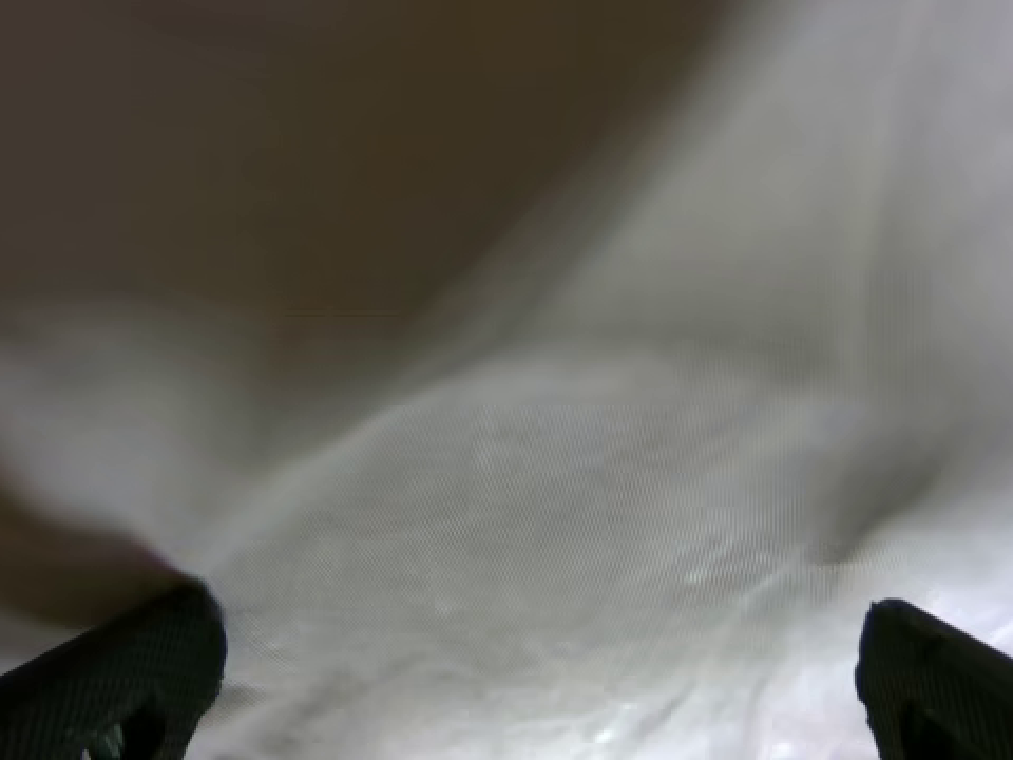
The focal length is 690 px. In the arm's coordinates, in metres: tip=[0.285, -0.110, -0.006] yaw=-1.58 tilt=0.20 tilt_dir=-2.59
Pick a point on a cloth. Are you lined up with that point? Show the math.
Cloth: pixel (585, 334)
Where the gripper would land: (528, 592)
Gap right in the picture ≈ 0.007 m
Gap up in the picture ≈ 0.044 m
Picture right, in the arm's axes = (cos(yaw), sin(yaw)) = (cos(-1.58), sin(-1.58)) = (-0.009, -1.000)
Picture up, in the arm's axes = (-sin(yaw), cos(yaw)) = (1.000, -0.009)
Move = gap right × picture right + gap up × picture up = 0.007 × (-0.009, -1.000) + 0.044 × (1.000, -0.009) = (0.044, -0.007) m
New position = tip + move = (0.285, -0.110) + (0.044, -0.007) = (0.329, -0.117) m
Length of the move = √(0.044² + (-0.007)²) = 0.045 m
Lined up (within 0.02 m)? 0.045 ≥ 0.02, so no
